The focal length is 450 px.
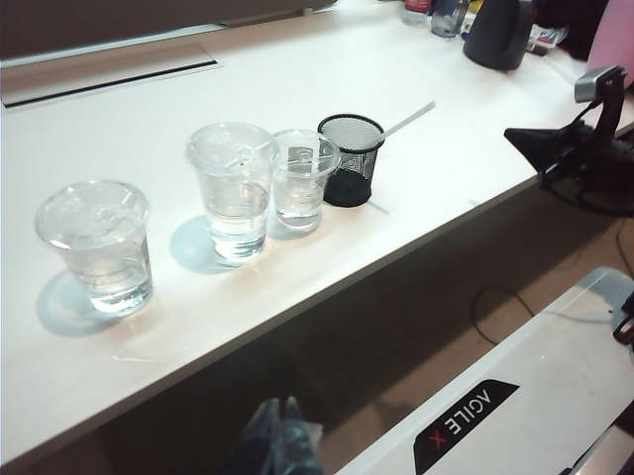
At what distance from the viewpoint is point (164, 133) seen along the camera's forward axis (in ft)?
2.38

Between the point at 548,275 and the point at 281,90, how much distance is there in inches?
47.84

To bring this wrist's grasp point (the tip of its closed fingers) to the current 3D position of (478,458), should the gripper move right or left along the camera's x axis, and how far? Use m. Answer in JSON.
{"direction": "right", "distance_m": 0.147}

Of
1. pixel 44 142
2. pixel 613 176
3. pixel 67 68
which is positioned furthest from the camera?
pixel 67 68

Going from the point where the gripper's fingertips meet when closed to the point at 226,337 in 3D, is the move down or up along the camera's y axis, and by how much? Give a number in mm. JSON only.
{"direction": "down", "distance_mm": 68}

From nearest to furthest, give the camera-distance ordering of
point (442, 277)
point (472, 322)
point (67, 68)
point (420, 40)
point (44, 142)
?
1. point (44, 142)
2. point (67, 68)
3. point (420, 40)
4. point (472, 322)
5. point (442, 277)

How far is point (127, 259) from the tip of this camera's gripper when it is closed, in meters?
0.38

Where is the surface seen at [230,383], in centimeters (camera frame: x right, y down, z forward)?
(-25.3, 38.6, 119.9)

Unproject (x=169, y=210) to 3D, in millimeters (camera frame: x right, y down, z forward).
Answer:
(-209, -38, 605)

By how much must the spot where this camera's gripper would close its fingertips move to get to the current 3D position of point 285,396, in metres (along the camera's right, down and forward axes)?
(-0.096, 0.380, 1.096)

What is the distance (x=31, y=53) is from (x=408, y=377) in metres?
1.15

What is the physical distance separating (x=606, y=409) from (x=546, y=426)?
7.6cm

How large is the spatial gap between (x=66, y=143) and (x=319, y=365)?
85.2 centimetres

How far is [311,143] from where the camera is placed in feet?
1.76

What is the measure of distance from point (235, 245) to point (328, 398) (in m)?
0.80

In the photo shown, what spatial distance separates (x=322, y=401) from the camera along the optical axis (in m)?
1.19

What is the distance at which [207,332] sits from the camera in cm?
48.2

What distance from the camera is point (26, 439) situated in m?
0.39

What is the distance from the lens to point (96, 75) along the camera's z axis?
82.5 cm

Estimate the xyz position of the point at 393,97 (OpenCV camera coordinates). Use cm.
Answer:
(13.4, -27.7, 88.4)

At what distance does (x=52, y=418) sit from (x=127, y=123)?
1.590 ft

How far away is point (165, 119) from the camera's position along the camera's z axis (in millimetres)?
751

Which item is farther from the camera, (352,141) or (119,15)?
(119,15)

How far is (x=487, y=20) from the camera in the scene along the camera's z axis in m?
0.98

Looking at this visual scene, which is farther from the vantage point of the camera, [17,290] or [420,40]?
[420,40]

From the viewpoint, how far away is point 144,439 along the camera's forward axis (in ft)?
3.55
